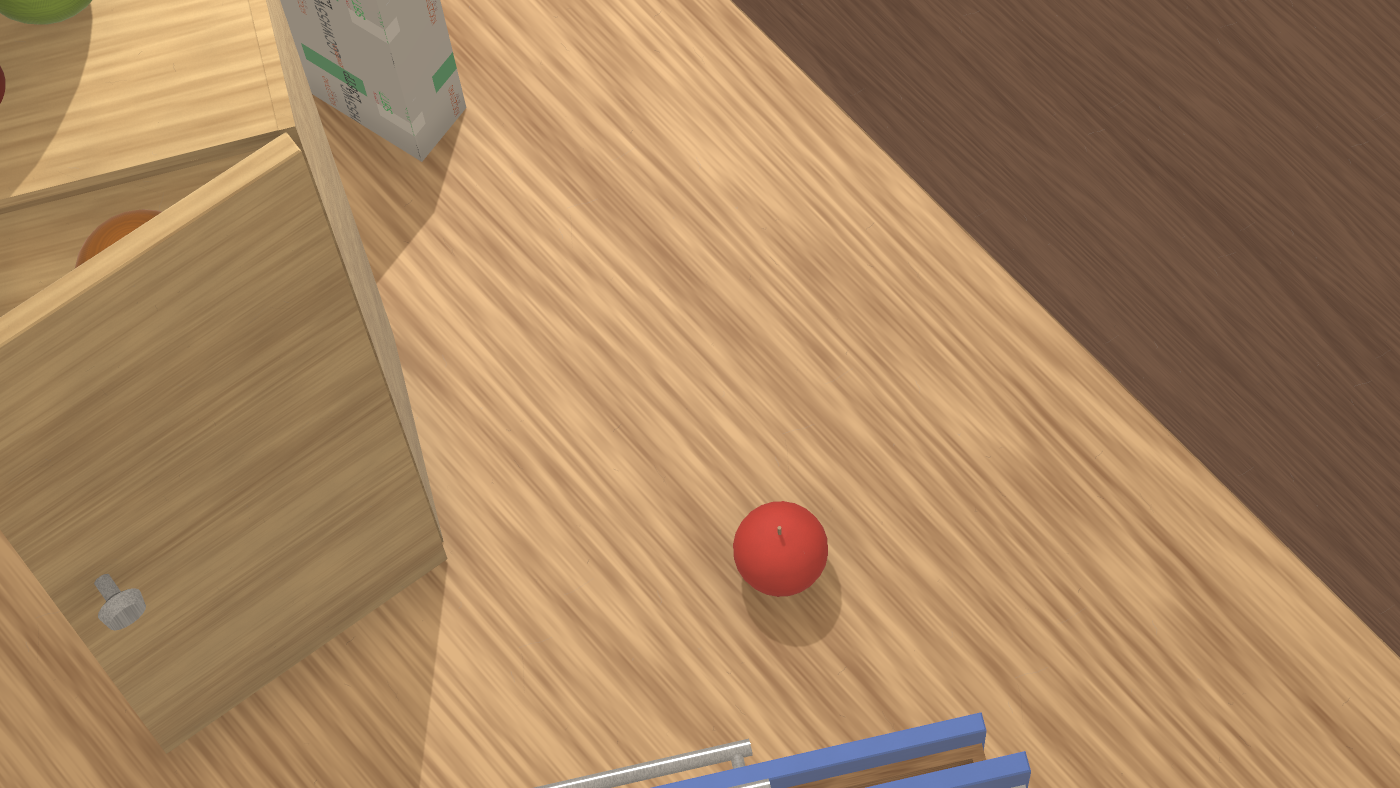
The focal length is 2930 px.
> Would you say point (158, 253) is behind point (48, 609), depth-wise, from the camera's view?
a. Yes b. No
b. No
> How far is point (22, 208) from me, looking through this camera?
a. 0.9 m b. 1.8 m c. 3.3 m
b. 1.8 m
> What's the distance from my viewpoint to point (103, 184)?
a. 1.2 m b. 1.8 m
b. 1.8 m
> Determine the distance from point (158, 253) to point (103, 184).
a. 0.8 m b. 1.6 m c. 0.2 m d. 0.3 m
d. 0.3 m
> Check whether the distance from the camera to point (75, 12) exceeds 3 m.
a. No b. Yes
a. No
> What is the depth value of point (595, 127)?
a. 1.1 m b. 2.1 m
b. 2.1 m
